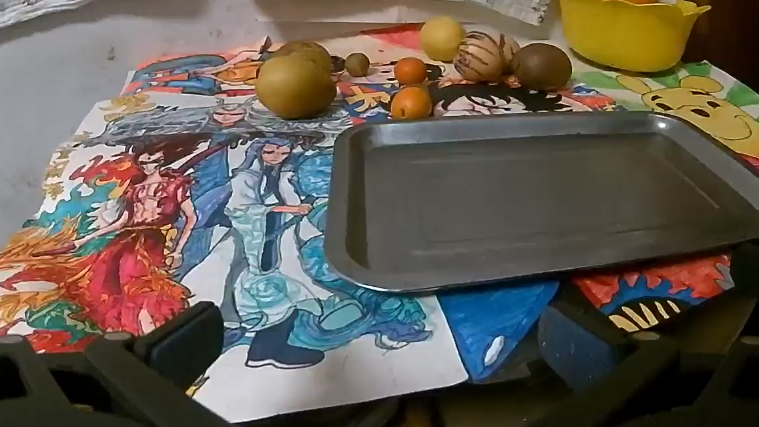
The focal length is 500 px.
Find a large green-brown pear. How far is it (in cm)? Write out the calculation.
Location: (296, 88)
Edge pixels: (265, 62), (322, 111)
Span in the image = √((322 − 265)² + (111 − 62)²) = 75 px
Actual span ≈ 6.7 cm
Distance from the camera = focal length × actual span ÷ span in the image = 500 × 6.7 ÷ 75 = 44.7 cm
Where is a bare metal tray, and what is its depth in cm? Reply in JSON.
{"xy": [545, 265], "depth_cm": 23.0}
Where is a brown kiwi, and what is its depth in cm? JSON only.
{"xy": [542, 65], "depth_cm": 47.7}
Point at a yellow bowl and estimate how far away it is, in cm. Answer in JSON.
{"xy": [623, 35], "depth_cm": 51.7}
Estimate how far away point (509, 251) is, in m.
0.265
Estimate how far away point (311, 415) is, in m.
0.175
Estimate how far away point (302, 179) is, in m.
0.338
